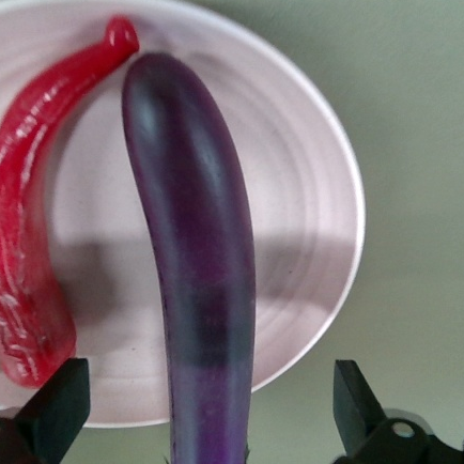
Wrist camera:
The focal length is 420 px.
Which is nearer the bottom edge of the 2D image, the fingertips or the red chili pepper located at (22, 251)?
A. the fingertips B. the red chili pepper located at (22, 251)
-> A
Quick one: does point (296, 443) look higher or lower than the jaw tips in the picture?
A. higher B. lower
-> B
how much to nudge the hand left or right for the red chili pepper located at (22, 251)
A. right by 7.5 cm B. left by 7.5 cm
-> B
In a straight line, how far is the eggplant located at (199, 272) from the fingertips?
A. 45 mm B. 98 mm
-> A
